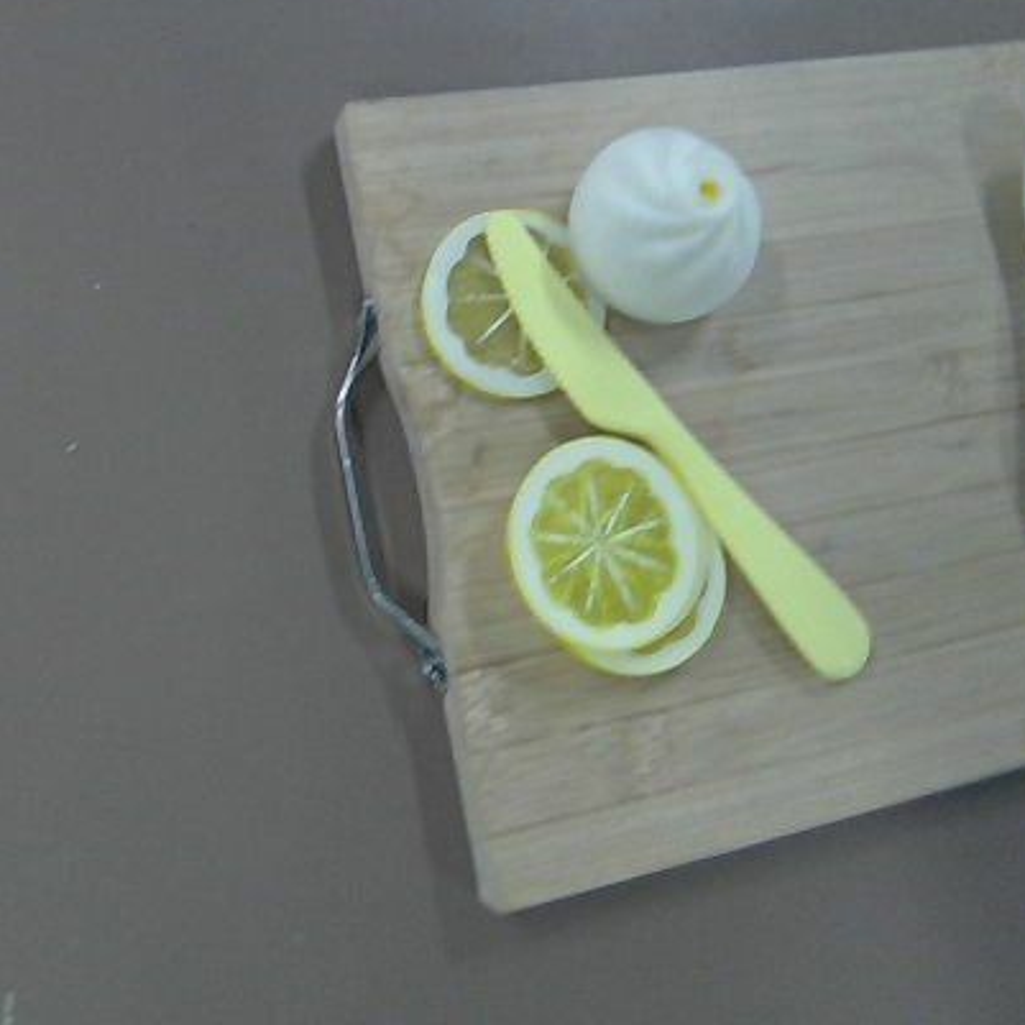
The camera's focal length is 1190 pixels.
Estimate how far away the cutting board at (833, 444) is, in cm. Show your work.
Actual size: about 24.0 cm
Edges: (762, 67), (901, 797)
Size in the image = sqrt((901 - 762)^2 + (797 - 67)^2) = 743 px
Distance = focal length * actual size / size in the image = 1190 * 24.0 / 743 = 38.4 cm
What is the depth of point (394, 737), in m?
0.338
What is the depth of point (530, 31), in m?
0.403
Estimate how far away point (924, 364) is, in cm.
39.3
